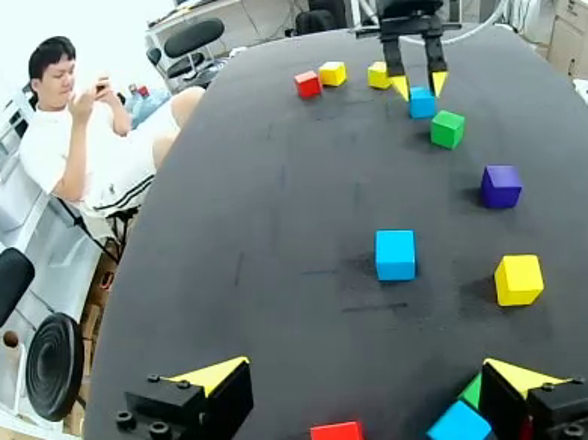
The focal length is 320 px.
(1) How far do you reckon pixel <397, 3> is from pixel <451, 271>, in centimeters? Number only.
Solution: 28.5
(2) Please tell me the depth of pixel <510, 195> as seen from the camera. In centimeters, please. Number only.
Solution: 24.5
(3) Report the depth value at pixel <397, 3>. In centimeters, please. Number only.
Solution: 27.3
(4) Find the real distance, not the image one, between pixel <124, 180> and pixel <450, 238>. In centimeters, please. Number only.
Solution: 114.3
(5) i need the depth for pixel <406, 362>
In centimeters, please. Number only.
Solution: 20.7
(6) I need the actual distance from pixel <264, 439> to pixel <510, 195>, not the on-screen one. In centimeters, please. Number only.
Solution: 30.2
